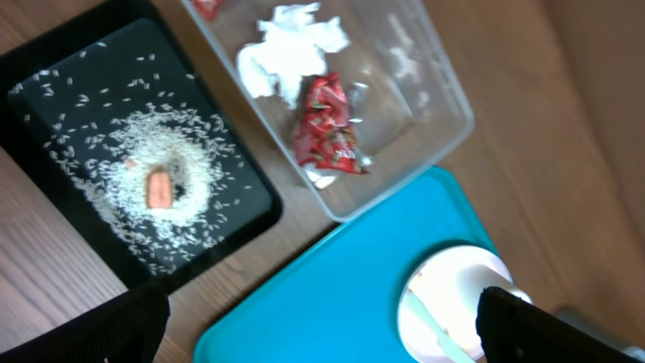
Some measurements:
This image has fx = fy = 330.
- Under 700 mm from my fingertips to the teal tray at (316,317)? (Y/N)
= Y.
